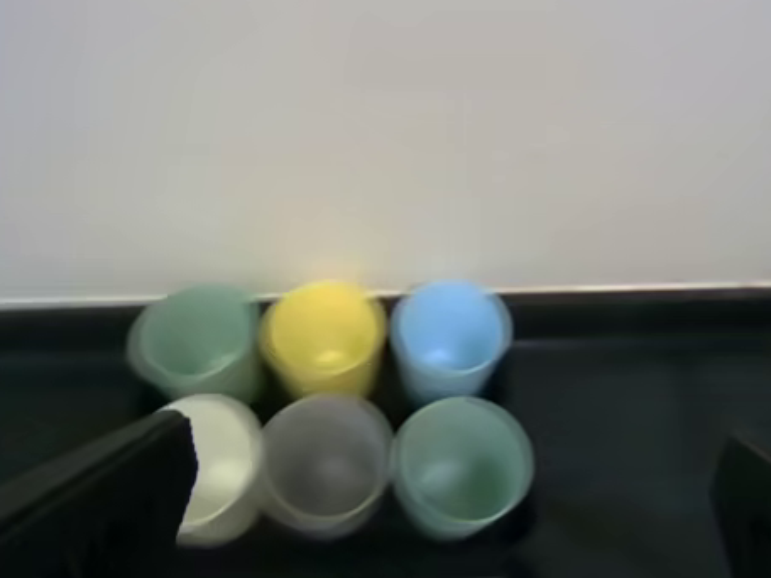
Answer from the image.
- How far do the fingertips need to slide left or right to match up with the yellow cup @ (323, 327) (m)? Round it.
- Close to 0.09 m to the left.
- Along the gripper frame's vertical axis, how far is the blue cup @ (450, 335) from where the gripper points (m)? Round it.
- It's 0.13 m down in the gripper's frame.
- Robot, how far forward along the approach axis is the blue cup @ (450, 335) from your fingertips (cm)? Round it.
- The blue cup @ (450, 335): 26 cm.
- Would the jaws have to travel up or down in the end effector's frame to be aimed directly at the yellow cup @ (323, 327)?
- It's down in the gripper's frame.
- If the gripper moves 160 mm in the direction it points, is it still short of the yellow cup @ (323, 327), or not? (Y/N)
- Y
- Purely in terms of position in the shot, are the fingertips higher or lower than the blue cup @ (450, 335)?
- In the shot, the fingertips appear lower than the blue cup @ (450, 335).
